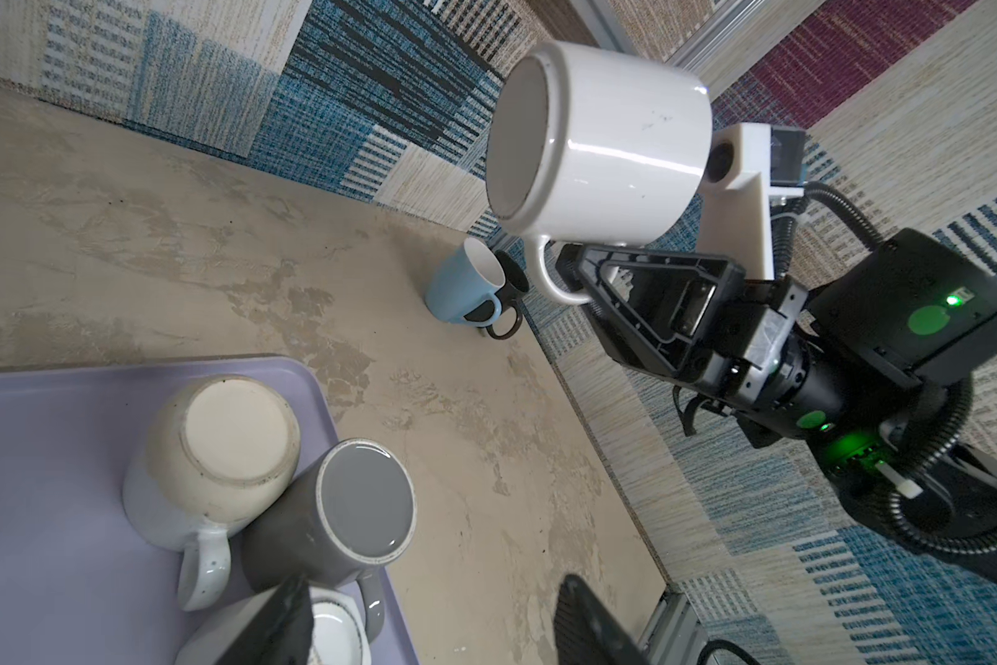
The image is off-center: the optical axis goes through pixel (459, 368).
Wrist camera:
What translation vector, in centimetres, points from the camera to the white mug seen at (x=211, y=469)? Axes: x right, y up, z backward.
[-12.5, -5.7, -23.1]
